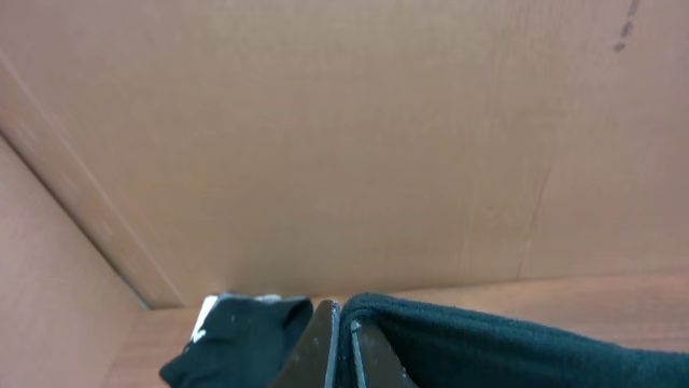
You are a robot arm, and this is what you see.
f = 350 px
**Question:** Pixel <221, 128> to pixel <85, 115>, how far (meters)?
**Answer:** approx 0.208 m

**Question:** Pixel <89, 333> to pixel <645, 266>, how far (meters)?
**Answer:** approx 1.233 m

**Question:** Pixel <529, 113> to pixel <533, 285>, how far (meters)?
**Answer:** approx 0.458 m

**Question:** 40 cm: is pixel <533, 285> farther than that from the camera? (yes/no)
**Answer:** Yes

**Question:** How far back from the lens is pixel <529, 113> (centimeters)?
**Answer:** Around 57.1 cm.

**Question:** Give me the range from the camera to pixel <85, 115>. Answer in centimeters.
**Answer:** Pixel <85, 115> sits about 54.1 cm away.

